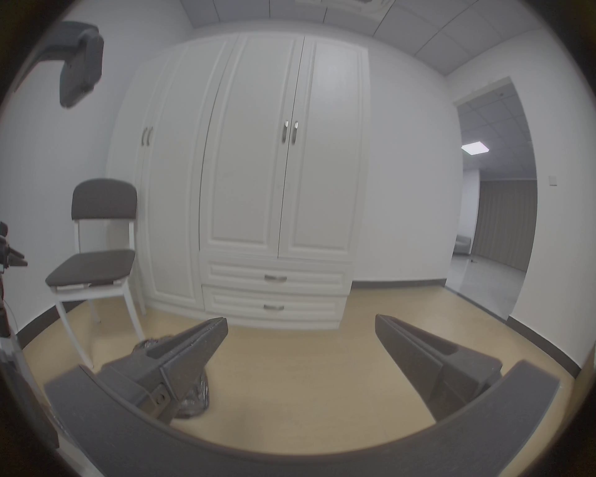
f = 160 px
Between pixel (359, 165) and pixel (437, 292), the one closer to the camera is pixel (359, 165).
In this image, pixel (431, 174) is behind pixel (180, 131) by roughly 67.6 cm.
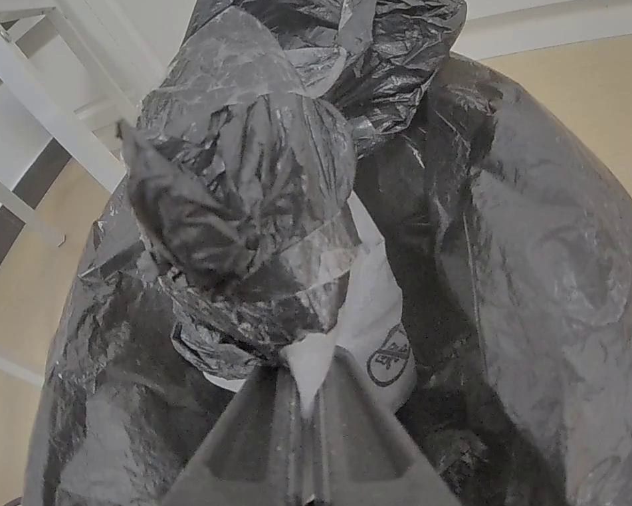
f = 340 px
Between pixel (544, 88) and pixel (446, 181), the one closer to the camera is pixel (446, 181).
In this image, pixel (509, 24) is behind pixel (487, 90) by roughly 30.4 cm.
